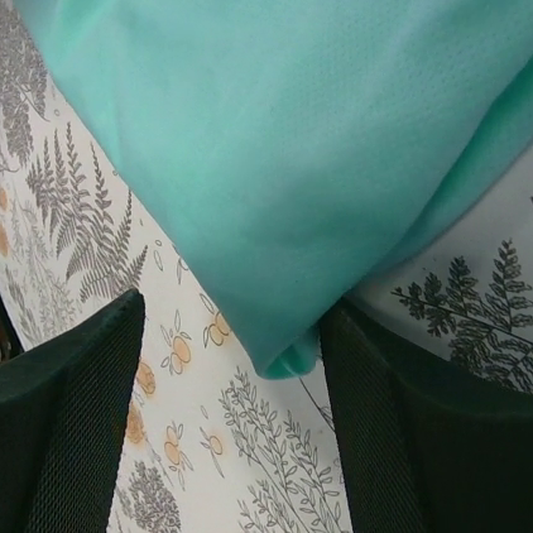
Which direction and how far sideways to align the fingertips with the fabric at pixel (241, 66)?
Right: 0.3 cm
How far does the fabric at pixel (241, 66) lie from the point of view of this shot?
13.8 cm
